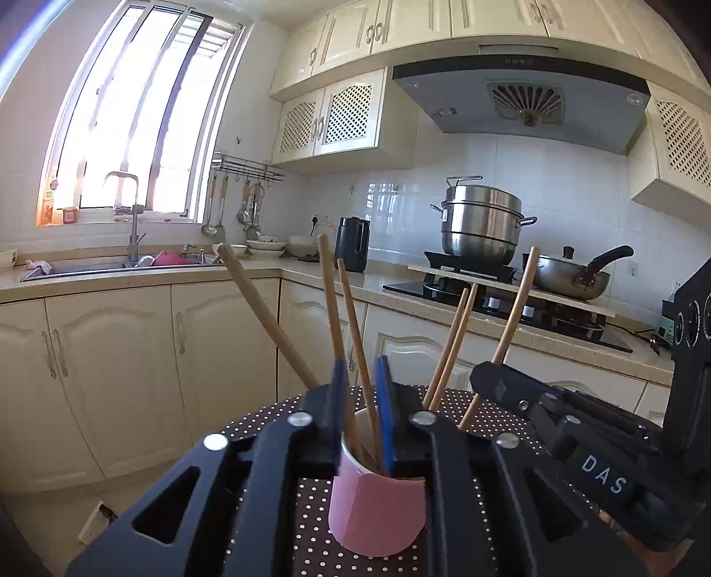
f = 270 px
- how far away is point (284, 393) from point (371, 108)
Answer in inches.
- ~49.8 in
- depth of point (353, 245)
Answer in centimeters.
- ~109.2 cm
